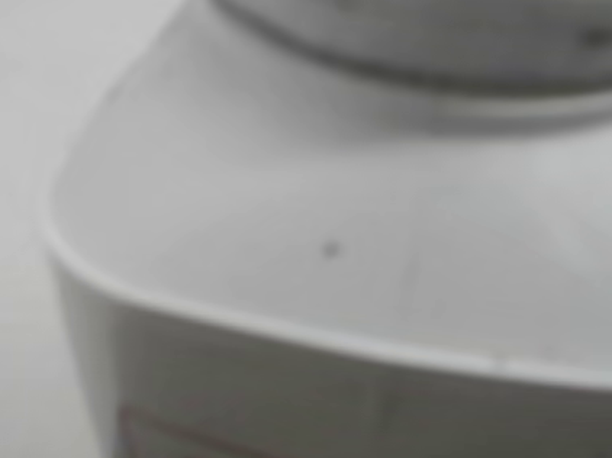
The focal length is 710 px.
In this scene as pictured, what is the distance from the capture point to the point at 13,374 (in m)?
0.208

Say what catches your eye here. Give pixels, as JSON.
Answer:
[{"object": "bottle", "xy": [412, 347]}]

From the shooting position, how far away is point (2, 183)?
0.289 metres

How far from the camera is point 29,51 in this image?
384 millimetres

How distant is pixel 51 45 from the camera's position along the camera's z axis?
1.269ft

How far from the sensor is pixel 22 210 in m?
0.273
